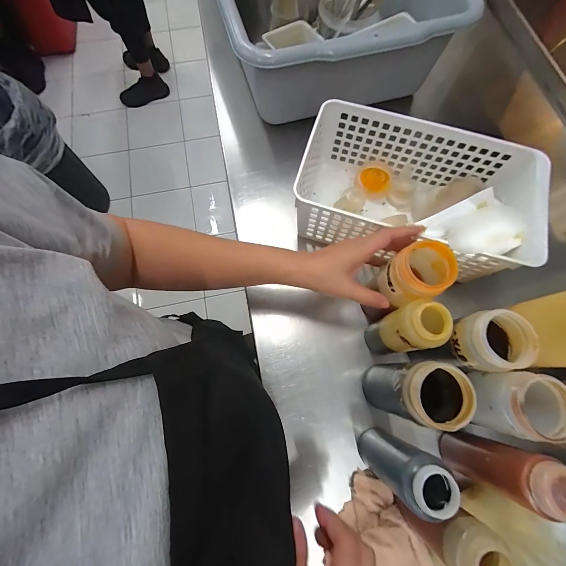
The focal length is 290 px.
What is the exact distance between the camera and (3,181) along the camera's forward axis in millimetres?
175

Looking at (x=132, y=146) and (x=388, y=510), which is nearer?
(x=388, y=510)

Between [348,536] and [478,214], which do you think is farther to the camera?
[478,214]

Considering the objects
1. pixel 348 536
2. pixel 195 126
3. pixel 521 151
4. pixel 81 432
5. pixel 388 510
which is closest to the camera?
pixel 81 432

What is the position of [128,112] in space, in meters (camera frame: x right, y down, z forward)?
(-0.943, -1.048, 1.750)

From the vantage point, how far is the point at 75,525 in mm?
128

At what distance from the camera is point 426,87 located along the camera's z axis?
2.397ft

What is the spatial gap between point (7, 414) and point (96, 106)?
2177mm

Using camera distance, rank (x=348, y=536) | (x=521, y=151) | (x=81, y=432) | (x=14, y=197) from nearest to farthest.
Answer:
1. (x=81, y=432)
2. (x=14, y=197)
3. (x=348, y=536)
4. (x=521, y=151)

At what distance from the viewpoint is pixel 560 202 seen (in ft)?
2.002

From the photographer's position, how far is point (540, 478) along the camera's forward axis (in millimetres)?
238

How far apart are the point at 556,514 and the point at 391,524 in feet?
0.514

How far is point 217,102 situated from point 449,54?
0.668m

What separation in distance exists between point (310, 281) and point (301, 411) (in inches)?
7.11

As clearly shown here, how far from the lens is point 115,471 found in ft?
0.462

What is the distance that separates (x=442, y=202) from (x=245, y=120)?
0.792 m

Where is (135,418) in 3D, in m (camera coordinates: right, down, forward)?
(-0.077, 0.071, 0.151)

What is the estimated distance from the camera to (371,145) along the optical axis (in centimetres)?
43.1

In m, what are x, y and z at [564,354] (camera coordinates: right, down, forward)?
(0.242, 0.061, 0.246)

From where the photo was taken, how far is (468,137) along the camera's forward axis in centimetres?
37.8

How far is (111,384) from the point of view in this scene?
14.6 centimetres

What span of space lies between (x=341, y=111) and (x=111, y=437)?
43.7 cm
